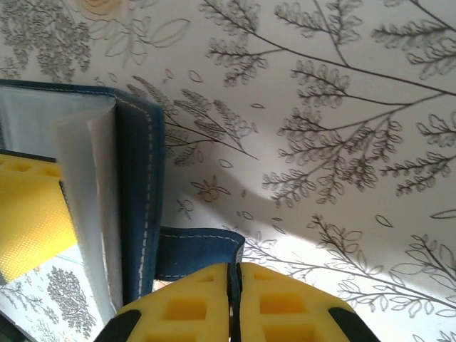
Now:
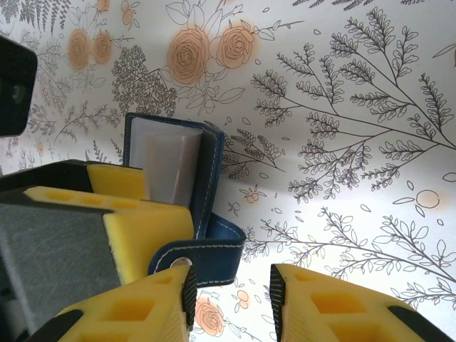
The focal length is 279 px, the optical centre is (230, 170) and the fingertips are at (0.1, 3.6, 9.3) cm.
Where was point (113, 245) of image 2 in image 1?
out of view
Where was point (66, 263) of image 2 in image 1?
out of view
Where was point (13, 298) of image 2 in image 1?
out of view
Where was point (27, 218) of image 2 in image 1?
out of view
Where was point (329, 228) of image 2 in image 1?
[324, 245]
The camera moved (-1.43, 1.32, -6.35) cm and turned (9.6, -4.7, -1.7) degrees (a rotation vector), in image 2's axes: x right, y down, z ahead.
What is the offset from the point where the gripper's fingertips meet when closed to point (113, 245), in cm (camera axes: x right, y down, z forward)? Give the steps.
In image 1: out of view, so can't triangulate
Depth ≈ 9.5 cm
Right of the camera = (x − centre x) × depth / focal length = (113 − 230) × 9.5 / 279 = -4.0 cm
Down from the camera = (y − centre y) × depth / focal length = (245 − 170) × 9.5 / 279 = 2.6 cm
Offset = (right, down, depth) − fingertips = (-4.0, 2.6, 9.5) − (0.1, 3.6, 9.3) = (-4.1, -1.0, 0.2) cm
Between the fingers? maybe
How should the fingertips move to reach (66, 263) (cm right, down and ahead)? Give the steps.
In image 1: out of view, so can't triangulate
Depth ≈ 9.2 cm
Right of the camera = (x − centre x) × depth / focal length = (66 − 230) × 9.2 / 279 = -5.4 cm
Down from the camera = (y − centre y) × depth / focal length = (263 − 170) × 9.2 / 279 = 3.1 cm
Offset = (right, down, depth) − fingertips = (-5.4, 3.1, 9.2) − (0.1, 3.6, 9.3) = (-5.5, -0.5, -0.1) cm
Between the fingers? no
